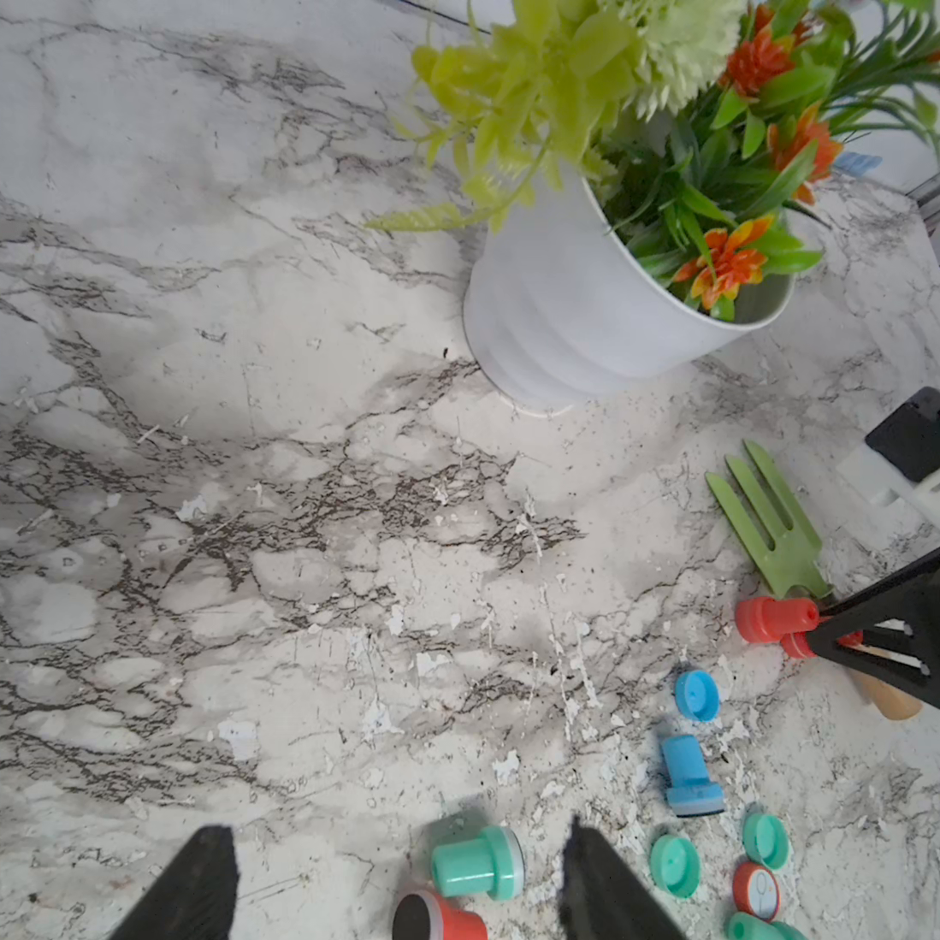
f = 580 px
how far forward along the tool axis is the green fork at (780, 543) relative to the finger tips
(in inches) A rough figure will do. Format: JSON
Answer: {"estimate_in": 11}
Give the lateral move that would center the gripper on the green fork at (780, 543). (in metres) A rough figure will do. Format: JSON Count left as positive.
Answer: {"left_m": -0.26}
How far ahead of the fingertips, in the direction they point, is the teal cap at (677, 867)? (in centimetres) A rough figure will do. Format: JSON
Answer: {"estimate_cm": 13}
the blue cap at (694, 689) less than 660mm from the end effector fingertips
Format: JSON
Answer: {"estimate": true}
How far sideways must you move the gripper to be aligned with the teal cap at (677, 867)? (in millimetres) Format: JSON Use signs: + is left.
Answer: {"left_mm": -147}
